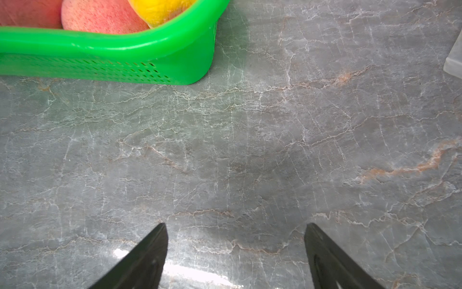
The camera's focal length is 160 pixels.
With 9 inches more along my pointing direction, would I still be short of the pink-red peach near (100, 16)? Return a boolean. false
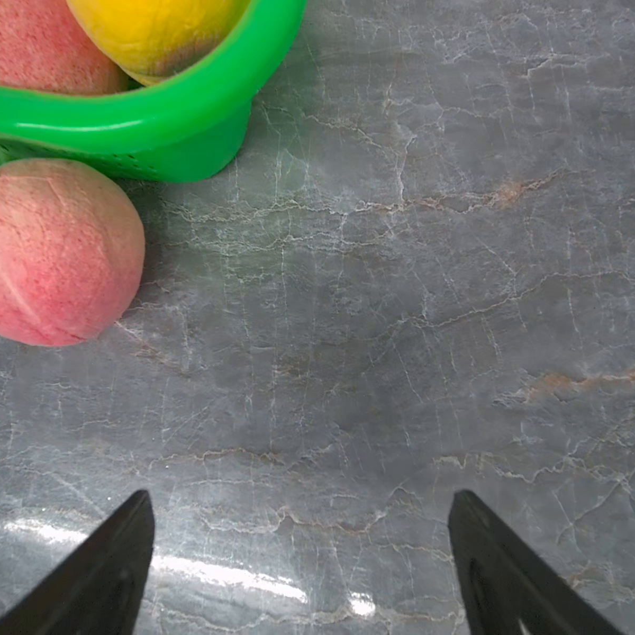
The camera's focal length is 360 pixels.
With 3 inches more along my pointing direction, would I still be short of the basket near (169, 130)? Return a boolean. false
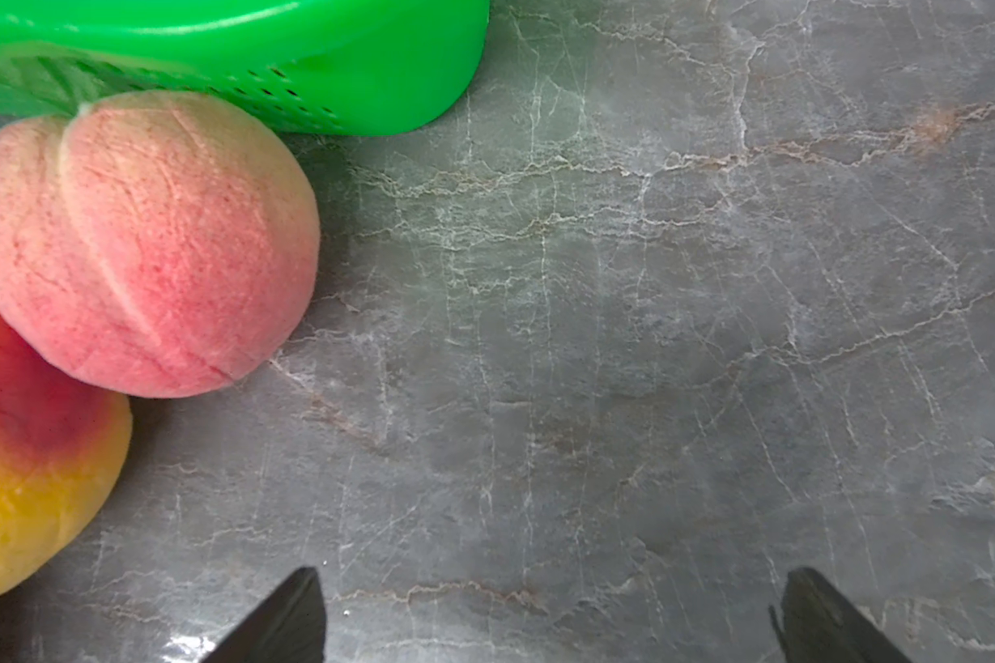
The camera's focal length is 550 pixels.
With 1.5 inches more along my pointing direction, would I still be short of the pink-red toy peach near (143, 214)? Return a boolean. true
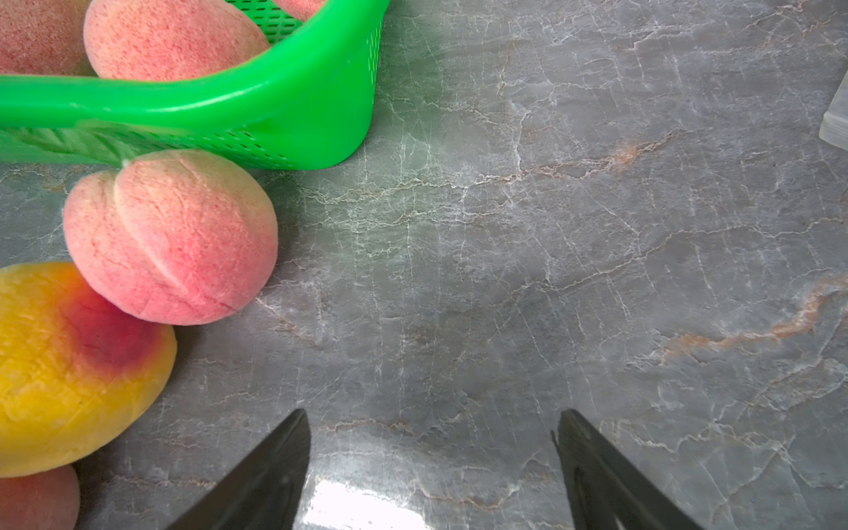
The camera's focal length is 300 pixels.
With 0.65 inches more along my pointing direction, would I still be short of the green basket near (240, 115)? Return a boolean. true
